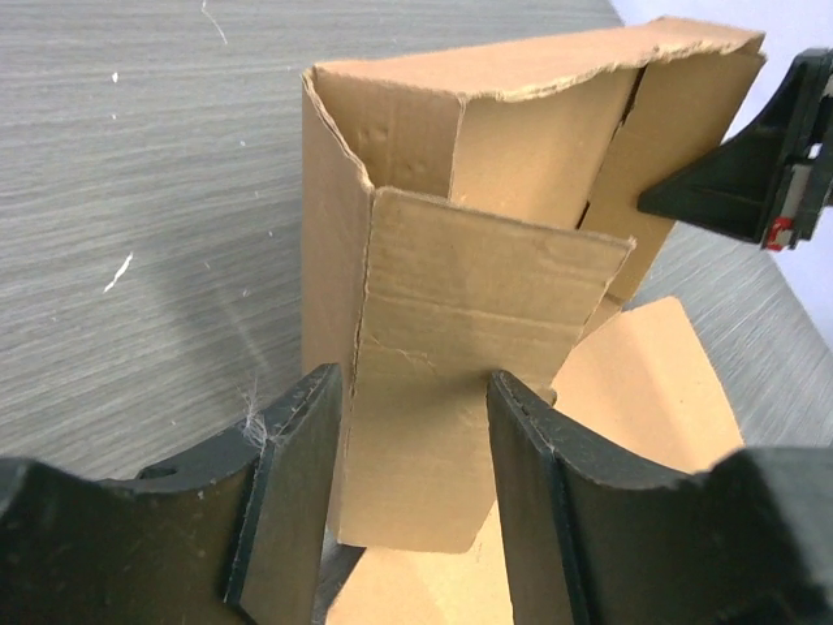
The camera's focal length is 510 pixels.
1. distance from fingertips to the cardboard near (x=638, y=383), in inches? Roughly is fine.
11 inches
2. What distance separates the box near (x=475, y=289) from the camera, in inches? Roughly is fine.
5 inches
3. For the next grasp on the box near (x=475, y=289), shift left or shift right?
right
